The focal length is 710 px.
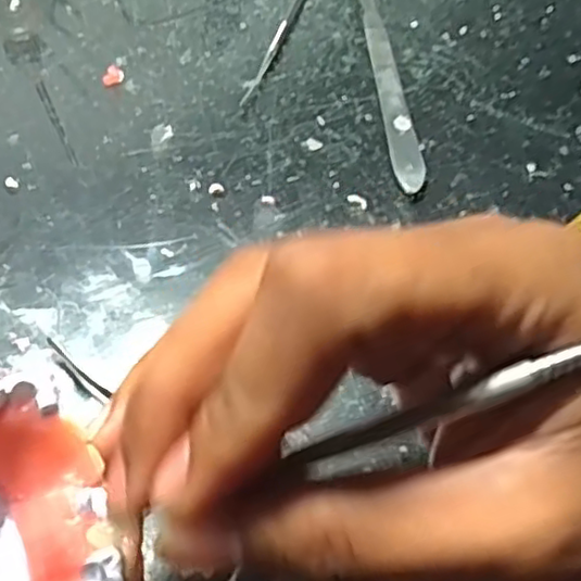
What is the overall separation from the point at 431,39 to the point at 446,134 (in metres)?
0.059

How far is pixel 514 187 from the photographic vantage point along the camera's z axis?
0.300m

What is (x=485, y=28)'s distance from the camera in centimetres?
35.4

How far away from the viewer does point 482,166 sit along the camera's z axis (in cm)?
30.6

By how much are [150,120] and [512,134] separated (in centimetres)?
15.3

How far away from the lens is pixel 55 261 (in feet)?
0.868

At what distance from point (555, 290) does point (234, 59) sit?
0.242 metres

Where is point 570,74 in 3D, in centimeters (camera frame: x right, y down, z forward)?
(12.2, -9.4, 34.0)

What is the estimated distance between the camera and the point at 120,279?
26.2 centimetres

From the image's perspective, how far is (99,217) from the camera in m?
0.278

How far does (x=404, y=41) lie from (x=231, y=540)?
278 mm

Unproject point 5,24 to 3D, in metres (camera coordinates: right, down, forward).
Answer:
(-0.134, -0.124, 0.335)

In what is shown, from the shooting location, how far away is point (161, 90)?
317 millimetres

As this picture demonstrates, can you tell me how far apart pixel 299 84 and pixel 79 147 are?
0.330 ft

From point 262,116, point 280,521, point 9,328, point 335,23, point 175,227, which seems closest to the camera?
point 280,521

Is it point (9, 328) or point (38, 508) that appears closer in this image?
point (38, 508)

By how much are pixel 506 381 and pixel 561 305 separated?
0.051 ft

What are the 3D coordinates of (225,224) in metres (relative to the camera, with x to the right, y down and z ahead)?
(-0.026, -0.025, 0.279)

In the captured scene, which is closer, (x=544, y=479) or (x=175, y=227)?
(x=544, y=479)

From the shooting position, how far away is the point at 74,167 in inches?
11.43

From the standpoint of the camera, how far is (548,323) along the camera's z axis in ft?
0.407

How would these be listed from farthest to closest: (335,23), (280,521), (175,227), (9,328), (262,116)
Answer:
(335,23) > (262,116) > (175,227) > (9,328) > (280,521)

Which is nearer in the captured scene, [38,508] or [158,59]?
[38,508]
